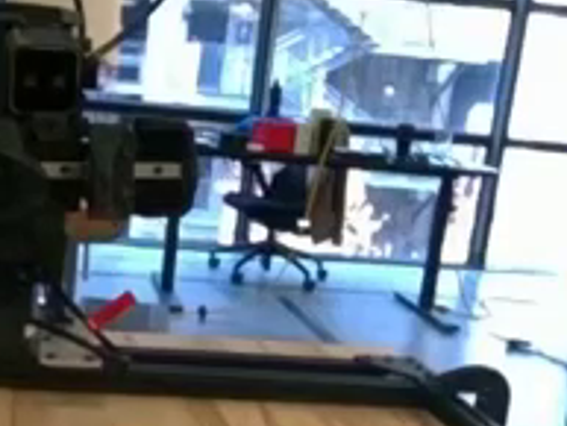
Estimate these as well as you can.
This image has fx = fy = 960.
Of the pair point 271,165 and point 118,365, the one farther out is point 271,165.
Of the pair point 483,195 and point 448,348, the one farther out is point 483,195.
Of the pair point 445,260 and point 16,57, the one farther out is point 445,260.
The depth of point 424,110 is 5.01 metres.
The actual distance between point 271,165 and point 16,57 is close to 3.75 metres.
